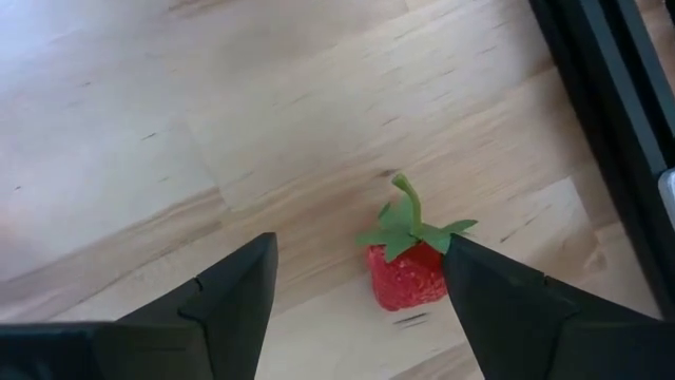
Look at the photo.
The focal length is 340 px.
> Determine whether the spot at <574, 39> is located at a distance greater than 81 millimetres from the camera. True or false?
True.
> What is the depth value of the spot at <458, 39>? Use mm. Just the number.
139
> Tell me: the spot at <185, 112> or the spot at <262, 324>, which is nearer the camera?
spot at <262, 324>
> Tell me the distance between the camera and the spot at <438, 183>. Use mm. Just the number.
140
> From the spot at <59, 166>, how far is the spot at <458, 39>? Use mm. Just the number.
165
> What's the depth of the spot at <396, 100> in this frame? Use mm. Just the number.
138
